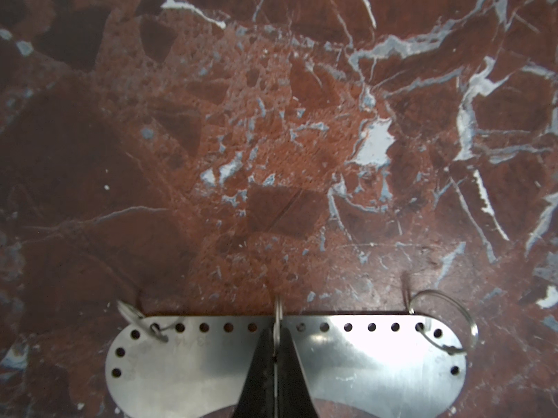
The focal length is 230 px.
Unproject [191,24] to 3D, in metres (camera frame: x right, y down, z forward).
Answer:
(-0.036, -0.071, 0.096)

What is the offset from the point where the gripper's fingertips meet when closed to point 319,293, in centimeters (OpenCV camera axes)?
(1.9, -1.7, 0.7)

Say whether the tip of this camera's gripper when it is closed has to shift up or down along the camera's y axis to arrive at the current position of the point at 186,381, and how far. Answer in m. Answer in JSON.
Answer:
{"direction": "down", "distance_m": 0.018}

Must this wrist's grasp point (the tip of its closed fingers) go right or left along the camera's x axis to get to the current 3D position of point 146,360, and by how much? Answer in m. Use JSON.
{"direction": "left", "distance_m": 0.054}

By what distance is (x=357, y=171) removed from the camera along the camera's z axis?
100 millimetres

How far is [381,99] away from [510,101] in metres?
0.056

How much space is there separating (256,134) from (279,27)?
4.2cm

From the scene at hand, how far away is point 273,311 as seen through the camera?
0.101 meters

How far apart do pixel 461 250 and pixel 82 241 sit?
161 mm

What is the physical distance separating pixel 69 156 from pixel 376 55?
13.4 cm

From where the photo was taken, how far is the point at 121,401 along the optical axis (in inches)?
3.89

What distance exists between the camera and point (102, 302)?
0.099 meters

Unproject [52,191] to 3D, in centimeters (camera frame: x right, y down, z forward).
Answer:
(-9.4, -0.7, 9.7)

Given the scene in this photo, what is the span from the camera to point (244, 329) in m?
0.099

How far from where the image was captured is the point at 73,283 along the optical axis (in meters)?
0.098

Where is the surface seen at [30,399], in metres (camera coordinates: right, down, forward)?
(-0.105, 0.075, 0.099)

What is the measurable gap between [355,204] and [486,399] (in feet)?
0.325

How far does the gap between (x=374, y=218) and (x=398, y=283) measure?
0.092ft

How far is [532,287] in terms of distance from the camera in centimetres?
10.3

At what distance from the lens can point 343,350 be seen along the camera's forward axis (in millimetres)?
100

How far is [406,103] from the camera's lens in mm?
100

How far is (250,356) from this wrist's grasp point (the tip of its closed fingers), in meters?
0.013
